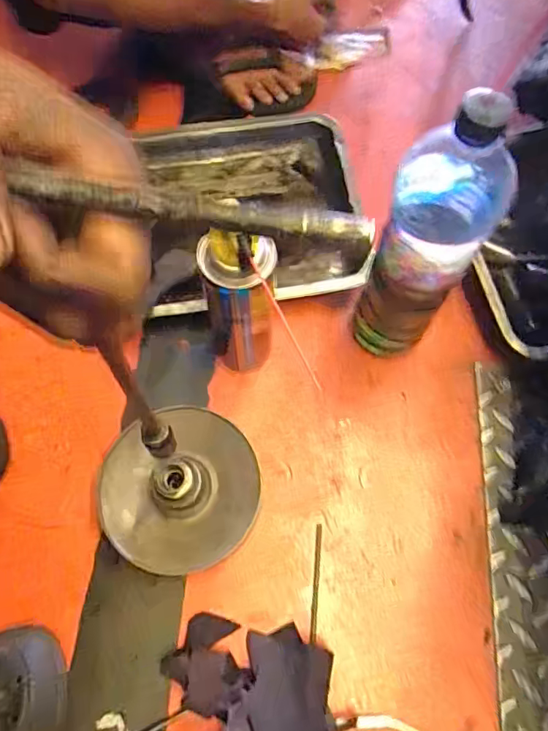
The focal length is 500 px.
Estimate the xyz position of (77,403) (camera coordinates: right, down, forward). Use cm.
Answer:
(-21.8, 4.2, 55.6)

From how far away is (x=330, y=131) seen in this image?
24.95 inches

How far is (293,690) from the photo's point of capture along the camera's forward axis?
450 mm

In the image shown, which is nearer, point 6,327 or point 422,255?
point 422,255

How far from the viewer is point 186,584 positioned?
1.603ft

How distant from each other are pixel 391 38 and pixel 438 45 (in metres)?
0.098

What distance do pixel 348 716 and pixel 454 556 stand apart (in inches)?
6.91

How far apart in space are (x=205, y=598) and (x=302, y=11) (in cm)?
72.9

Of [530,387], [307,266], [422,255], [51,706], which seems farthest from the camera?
[307,266]

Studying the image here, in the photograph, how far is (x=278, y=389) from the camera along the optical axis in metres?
0.556

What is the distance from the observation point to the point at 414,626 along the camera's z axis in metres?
0.483

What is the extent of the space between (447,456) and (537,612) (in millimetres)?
163

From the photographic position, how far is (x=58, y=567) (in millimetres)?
493

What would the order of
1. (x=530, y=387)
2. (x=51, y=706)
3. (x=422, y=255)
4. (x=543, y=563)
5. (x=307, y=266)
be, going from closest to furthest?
(x=422, y=255)
(x=51, y=706)
(x=543, y=563)
(x=530, y=387)
(x=307, y=266)

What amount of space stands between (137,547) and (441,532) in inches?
11.91

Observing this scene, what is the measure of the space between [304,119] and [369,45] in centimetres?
21.0

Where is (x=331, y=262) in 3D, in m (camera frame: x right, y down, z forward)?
(0.070, -0.125, 0.607)

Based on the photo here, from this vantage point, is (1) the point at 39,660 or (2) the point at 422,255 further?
(1) the point at 39,660

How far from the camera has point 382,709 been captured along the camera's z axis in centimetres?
45.6

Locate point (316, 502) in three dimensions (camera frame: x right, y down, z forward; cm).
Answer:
(4.4, 14.2, 52.3)

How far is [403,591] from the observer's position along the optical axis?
0.496 m

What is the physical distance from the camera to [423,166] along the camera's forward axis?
1.324 ft

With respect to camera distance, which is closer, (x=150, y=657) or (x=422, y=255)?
(x=422, y=255)
